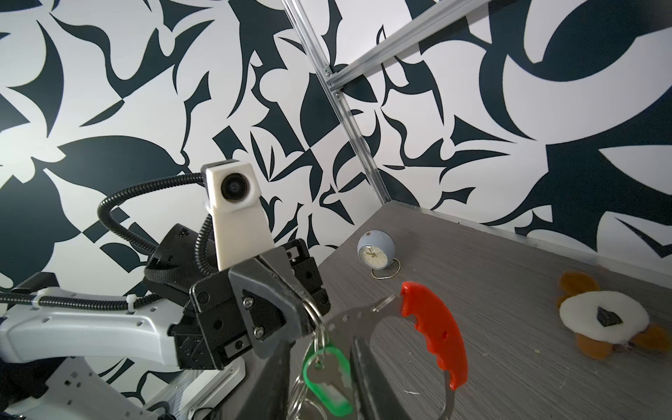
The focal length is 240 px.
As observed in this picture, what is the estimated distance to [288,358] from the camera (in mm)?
97

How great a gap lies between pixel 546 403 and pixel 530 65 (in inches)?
16.13

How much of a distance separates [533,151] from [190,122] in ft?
2.390

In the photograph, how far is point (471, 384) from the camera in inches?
13.29

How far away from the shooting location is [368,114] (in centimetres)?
67.5

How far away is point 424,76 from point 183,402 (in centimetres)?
84.1

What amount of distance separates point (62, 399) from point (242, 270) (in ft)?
1.204

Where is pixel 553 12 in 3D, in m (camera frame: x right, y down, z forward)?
(0.274, -0.221, 0.278)

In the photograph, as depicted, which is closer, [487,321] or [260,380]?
[260,380]

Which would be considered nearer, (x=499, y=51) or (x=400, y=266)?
(x=499, y=51)

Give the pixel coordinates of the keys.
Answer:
[324,378]

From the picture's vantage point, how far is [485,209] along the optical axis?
534 mm

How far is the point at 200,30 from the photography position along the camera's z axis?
57.5cm

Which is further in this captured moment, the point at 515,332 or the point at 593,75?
the point at 515,332

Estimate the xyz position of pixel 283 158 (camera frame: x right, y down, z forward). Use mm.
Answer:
(-116, -154, 717)

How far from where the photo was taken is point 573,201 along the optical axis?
1.246ft

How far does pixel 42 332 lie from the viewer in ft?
0.838

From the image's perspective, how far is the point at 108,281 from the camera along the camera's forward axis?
605 mm
